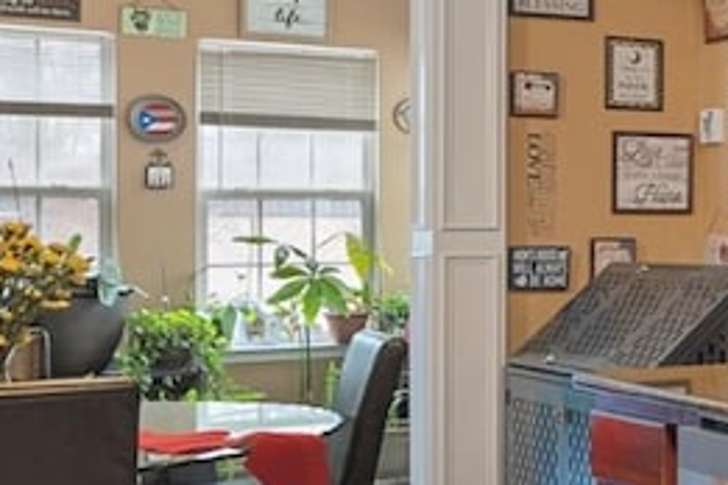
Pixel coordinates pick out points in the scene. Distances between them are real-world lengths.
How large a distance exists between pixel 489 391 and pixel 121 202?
2849 millimetres

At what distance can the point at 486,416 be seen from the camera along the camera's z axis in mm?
4425

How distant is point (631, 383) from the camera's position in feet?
7.82

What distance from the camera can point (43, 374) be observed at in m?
3.30

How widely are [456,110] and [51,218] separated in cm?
302

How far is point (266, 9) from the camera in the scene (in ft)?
22.1

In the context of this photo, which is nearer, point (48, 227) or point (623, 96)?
point (623, 96)

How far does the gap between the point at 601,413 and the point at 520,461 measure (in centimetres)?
196

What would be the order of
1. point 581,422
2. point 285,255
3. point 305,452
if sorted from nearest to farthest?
point 305,452, point 581,422, point 285,255

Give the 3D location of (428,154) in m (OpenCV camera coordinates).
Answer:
(0.22, -0.31, 4.31)

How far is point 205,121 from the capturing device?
6757mm

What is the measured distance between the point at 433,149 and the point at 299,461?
170cm

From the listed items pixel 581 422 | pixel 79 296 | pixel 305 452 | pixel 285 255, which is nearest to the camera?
pixel 305 452

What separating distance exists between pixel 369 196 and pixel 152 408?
3874 millimetres

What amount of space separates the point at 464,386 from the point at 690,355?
957 mm

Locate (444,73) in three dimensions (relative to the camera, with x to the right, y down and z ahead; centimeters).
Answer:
(28, -59, 430)

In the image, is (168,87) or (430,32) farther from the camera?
(168,87)

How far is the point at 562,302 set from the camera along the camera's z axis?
4593mm

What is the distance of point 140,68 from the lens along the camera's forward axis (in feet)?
21.4

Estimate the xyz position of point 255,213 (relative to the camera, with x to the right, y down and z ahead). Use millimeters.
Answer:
(-606, -165, 6942)

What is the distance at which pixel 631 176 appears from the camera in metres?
4.70

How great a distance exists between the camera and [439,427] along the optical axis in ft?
14.2

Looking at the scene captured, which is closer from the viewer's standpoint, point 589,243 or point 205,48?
point 589,243
